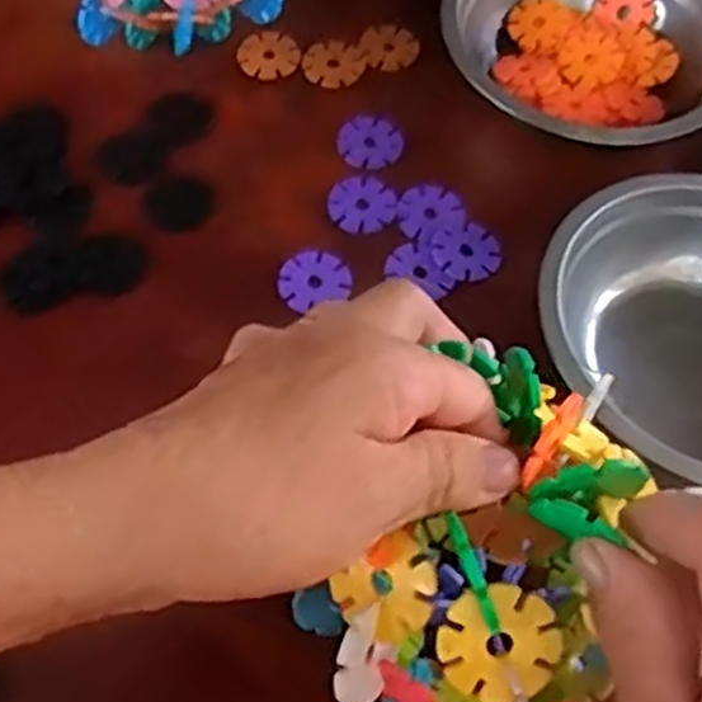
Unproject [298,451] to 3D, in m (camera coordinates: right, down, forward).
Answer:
(-0.012, 0.022, 0.209)

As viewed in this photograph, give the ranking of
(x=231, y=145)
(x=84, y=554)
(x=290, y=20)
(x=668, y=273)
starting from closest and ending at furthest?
1. (x=84, y=554)
2. (x=668, y=273)
3. (x=231, y=145)
4. (x=290, y=20)

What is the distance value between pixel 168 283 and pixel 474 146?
163 millimetres

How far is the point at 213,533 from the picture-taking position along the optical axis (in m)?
0.199

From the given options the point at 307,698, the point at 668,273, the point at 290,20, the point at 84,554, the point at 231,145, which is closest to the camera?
the point at 84,554

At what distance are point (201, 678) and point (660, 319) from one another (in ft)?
0.808

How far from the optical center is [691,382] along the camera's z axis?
1.318 feet

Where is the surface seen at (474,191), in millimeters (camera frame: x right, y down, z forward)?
(59, -76, 443)

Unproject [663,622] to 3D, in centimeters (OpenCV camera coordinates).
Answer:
(7.2, 6.2, 21.6)

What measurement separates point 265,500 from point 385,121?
298 millimetres

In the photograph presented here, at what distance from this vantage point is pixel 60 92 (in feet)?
1.491

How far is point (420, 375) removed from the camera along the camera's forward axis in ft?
0.775

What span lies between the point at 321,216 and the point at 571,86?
0.146m

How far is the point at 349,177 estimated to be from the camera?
0.444 meters

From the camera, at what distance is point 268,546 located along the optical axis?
0.205 metres

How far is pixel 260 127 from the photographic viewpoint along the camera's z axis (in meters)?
0.457

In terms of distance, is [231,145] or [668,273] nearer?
[668,273]

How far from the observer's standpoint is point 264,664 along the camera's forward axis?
0.333 meters

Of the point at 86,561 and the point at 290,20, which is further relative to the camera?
the point at 290,20

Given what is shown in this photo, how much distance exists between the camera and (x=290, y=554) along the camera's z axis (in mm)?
208

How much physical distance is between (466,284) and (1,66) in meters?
0.255

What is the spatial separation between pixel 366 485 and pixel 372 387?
0.023m

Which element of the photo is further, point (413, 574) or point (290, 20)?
point (290, 20)
